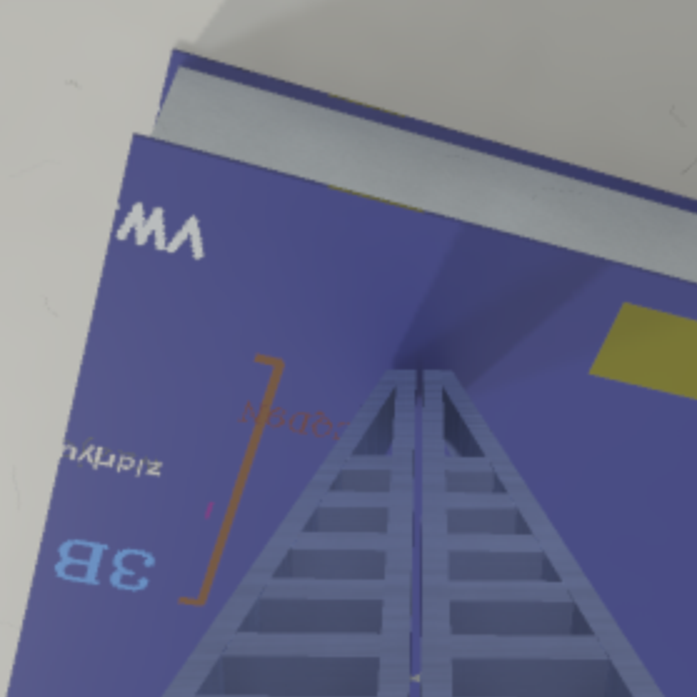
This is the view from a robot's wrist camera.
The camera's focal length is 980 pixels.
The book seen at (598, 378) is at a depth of 130 mm.
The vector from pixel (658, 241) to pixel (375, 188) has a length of 44 mm.
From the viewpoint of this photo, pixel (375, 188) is 122 mm away.
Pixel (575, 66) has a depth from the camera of 138 mm.
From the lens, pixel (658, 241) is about 136 mm away.
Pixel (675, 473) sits 139 mm from the camera.
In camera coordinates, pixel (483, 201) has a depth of 129 mm.
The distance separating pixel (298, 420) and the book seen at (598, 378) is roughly 40 mm.
